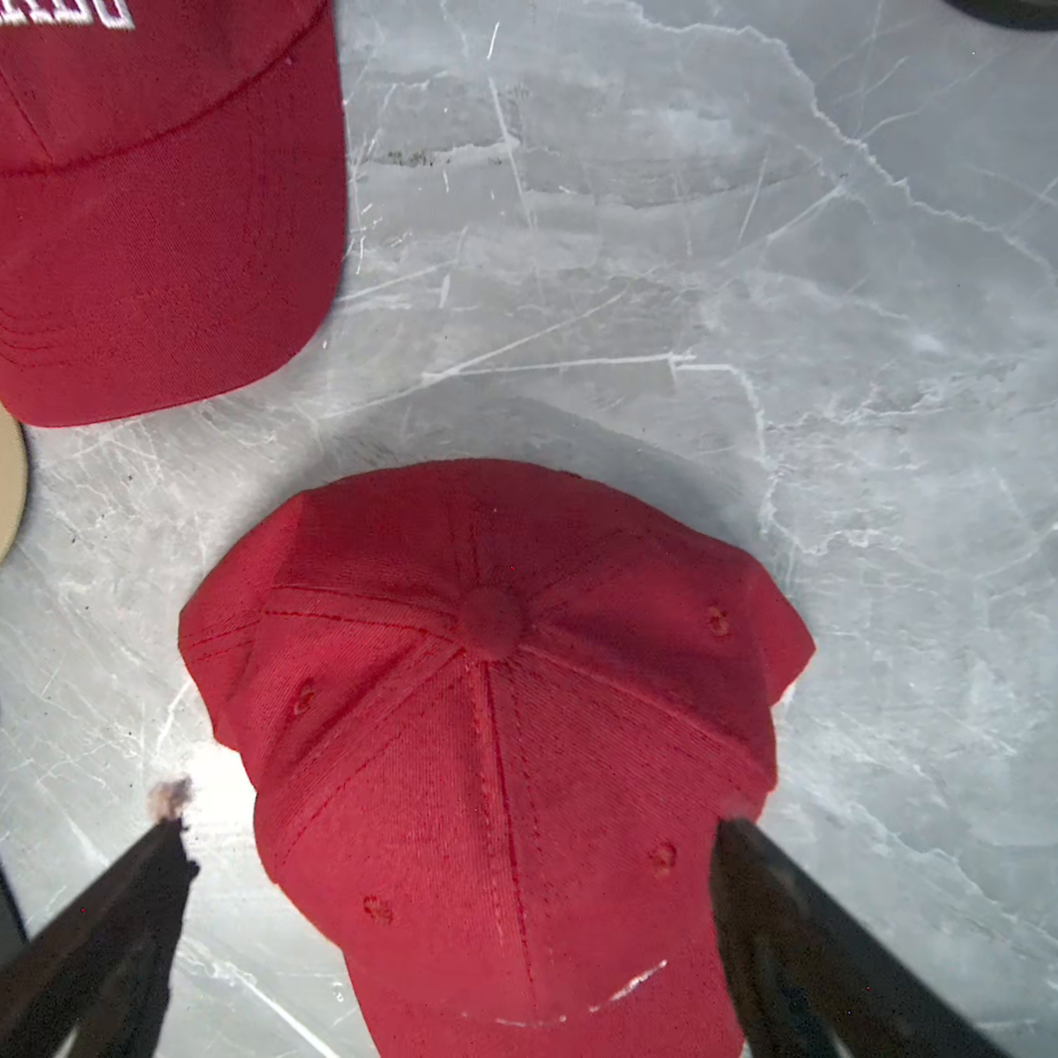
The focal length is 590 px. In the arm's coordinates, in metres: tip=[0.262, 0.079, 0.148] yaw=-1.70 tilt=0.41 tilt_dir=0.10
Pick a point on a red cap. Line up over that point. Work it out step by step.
Red cap: pixel (495, 666)
Going straight down, the gripper lands at: (471, 739)
Gap right in the picture ≈ 0.005 m
Gap up in the picture ≈ 0.015 m
Picture right, in the arm's axes = (cos(yaw), sin(yaw)) = (cos(-1.70), sin(-1.70)) = (-0.129, -0.992)
Picture up, in the arm's axes = (-sin(yaw), cos(yaw)) = (0.992, -0.129)
Move = gap right × picture right + gap up × picture up = 0.005 × (-0.129, -0.992) + 0.015 × (0.992, -0.129) = (0.014, -0.007) m
New position = tip + move = (0.262, 0.079) + (0.014, -0.007) = (0.276, 0.072) m
Length of the move = √(0.014² + (-0.007)²) = 0.016 m
Lined up before the move (within 0.02 m)? 0.016 < 0.02, so yes
